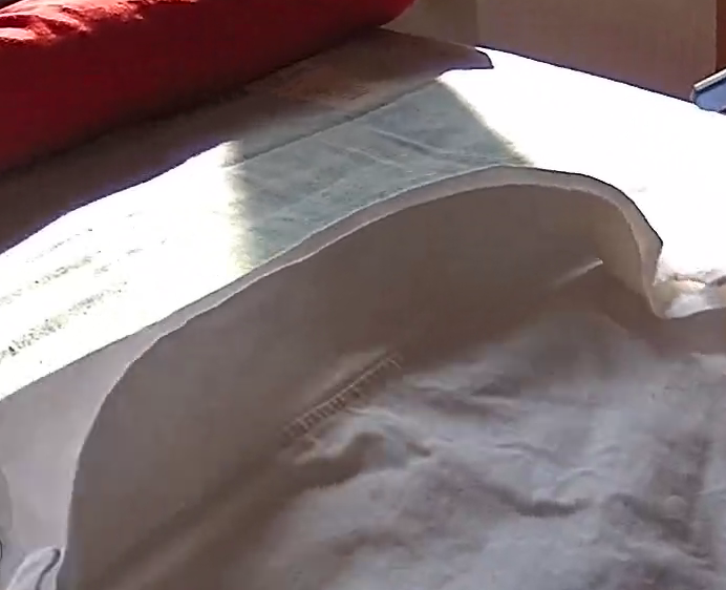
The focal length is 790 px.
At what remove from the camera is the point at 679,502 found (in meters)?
0.227

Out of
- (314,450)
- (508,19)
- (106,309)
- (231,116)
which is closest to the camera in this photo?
(314,450)

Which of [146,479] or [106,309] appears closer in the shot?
[146,479]

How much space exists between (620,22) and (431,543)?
1.600m

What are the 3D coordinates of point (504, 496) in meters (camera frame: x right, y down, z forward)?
(0.044, 0.060, 0.230)

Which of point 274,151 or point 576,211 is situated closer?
point 576,211

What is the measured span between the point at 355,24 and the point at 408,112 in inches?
9.35

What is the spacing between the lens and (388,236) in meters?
0.273

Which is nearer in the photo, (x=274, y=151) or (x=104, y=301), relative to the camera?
(x=104, y=301)

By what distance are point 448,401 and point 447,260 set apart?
53mm

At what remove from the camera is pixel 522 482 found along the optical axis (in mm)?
234

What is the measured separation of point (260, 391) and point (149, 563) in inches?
2.55

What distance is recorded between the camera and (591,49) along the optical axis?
5.440 ft

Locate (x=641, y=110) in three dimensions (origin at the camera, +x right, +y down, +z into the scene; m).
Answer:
(0.220, -0.150, 0.581)

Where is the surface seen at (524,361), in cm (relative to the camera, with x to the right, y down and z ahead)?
(5.9, 2.3, 28.3)

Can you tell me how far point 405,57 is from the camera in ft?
2.350

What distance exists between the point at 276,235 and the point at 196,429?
199 mm

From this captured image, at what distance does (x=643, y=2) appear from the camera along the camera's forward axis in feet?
4.921

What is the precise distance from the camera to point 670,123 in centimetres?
55.9

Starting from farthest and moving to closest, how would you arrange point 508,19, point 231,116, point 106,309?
point 508,19, point 231,116, point 106,309

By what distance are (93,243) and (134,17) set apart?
243 mm

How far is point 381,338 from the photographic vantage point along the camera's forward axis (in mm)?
276

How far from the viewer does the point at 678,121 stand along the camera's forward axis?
1.843ft
